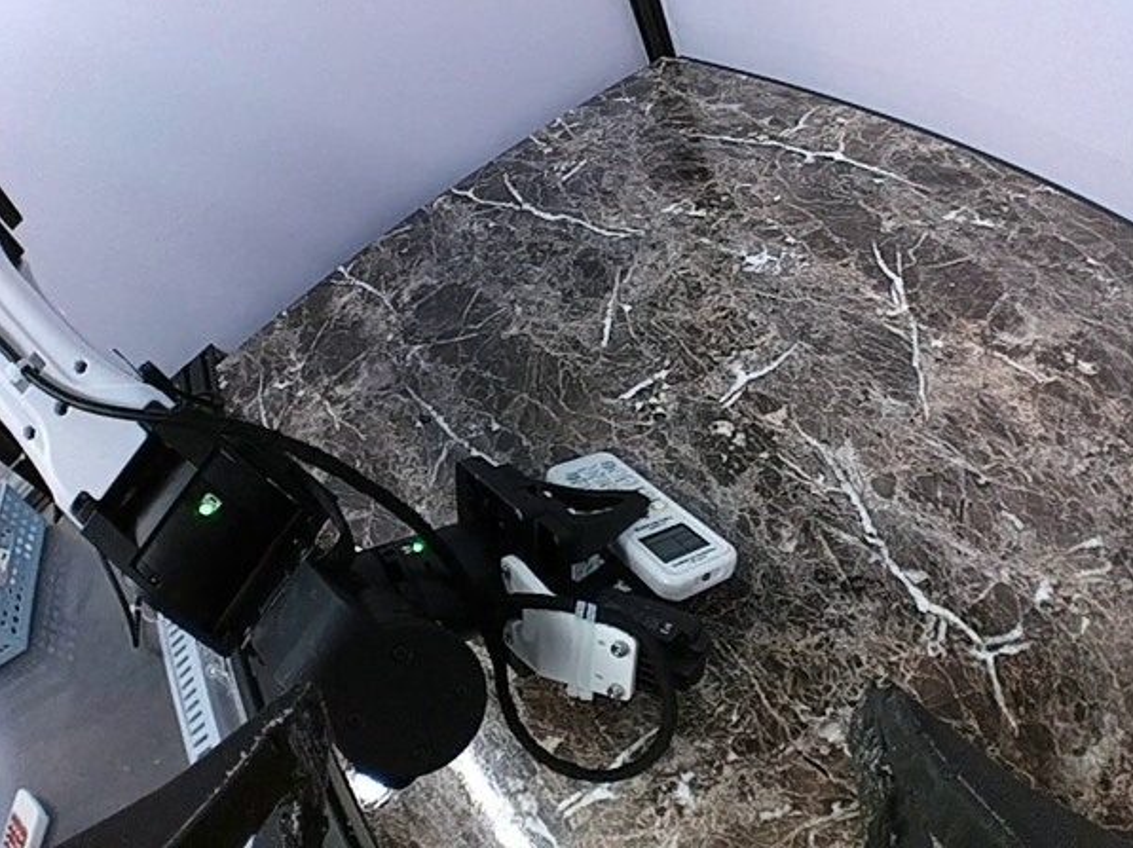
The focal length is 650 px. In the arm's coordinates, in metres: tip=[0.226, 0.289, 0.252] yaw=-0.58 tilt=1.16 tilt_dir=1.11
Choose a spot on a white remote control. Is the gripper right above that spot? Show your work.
White remote control: at (670, 549)
Spot straight below the gripper: (731, 804)
Gap right in the image ≈ -0.015 m
Gap up in the image ≈ 0.124 m
Image right, in the arm's axes = (cos(yaw), sin(yaw)) = (cos(-0.58), sin(-0.58)) = (0.836, -0.548)
Image up, in the arm's axes = (-sin(yaw), cos(yaw)) = (0.548, 0.836)
Move = gap right × image right + gap up × image up = -0.015 × (0.836, -0.548) + 0.124 × (0.548, 0.836) = (0.055, 0.112) m
Target = tip + move = (0.226, 0.289) + (0.055, 0.112) = (0.281, 0.401) m
Distance to move = √(0.055² + 0.112²) = 0.125 m
Lined up (within 0.02 m)? 0.125 ≥ 0.02, so no
